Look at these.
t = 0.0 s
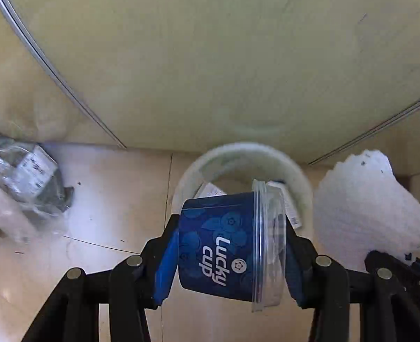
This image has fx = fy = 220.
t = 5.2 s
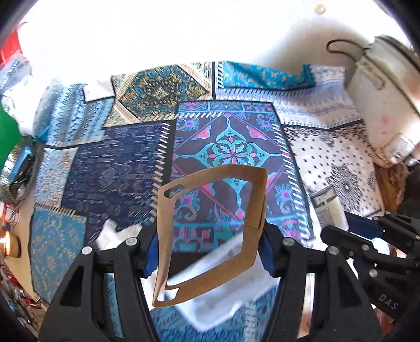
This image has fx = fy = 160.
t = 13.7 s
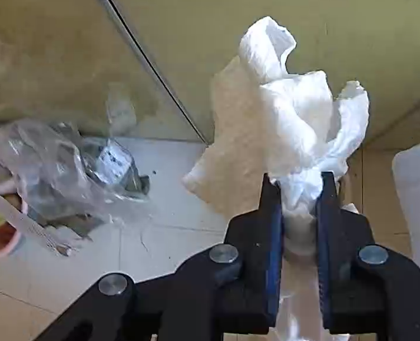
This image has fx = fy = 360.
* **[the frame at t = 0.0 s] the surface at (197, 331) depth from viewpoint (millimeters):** 337
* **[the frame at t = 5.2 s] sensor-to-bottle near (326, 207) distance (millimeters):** 109
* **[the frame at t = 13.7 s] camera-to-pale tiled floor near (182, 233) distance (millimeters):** 834
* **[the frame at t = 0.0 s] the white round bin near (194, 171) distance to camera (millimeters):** 237
